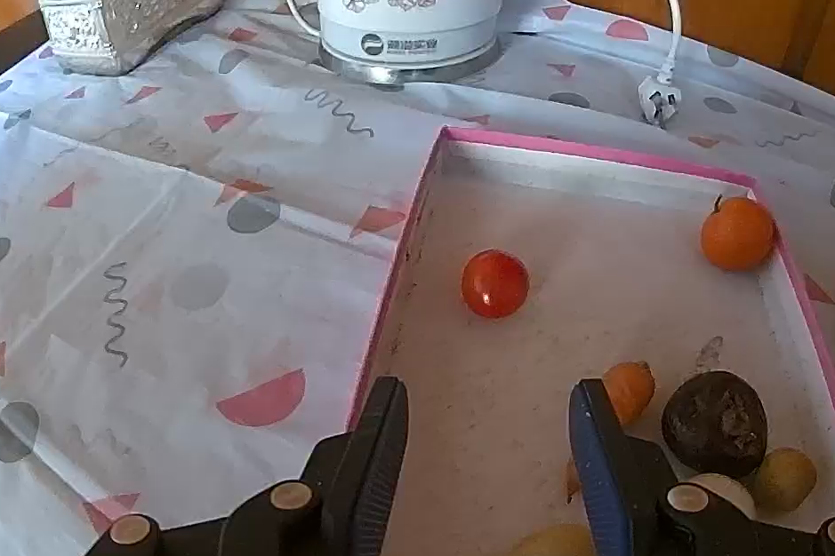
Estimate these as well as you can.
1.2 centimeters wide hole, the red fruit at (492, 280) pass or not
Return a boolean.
false

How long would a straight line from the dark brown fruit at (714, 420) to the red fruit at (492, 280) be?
Roughly 10.5 centimeters.

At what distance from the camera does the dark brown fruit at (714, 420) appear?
The camera is 18.1 centimeters from the dark brown fruit at (714, 420).

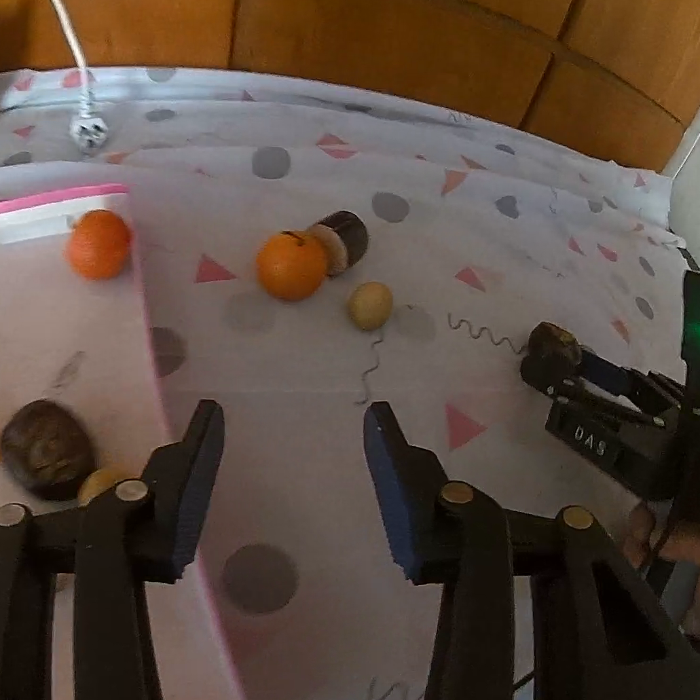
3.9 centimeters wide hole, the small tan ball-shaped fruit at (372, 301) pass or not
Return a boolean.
true

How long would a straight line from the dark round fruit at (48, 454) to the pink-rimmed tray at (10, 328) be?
Roughly 9.2 centimeters.

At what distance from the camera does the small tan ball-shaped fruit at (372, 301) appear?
The camera is 23.2 centimeters from the small tan ball-shaped fruit at (372, 301).

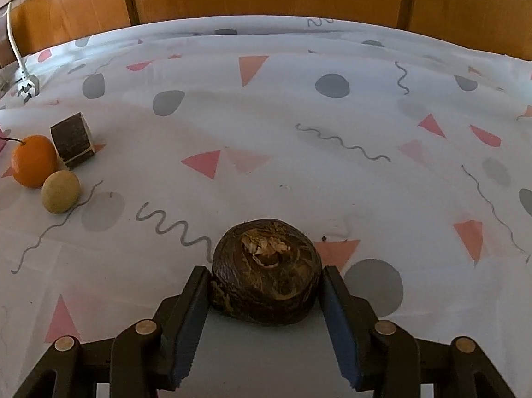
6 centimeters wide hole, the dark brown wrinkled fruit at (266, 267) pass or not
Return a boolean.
true

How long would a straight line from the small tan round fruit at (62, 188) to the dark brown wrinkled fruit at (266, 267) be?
Roughly 13.5 centimeters.

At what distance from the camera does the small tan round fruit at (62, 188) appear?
The camera is 14.3 centimeters from the small tan round fruit at (62, 188).

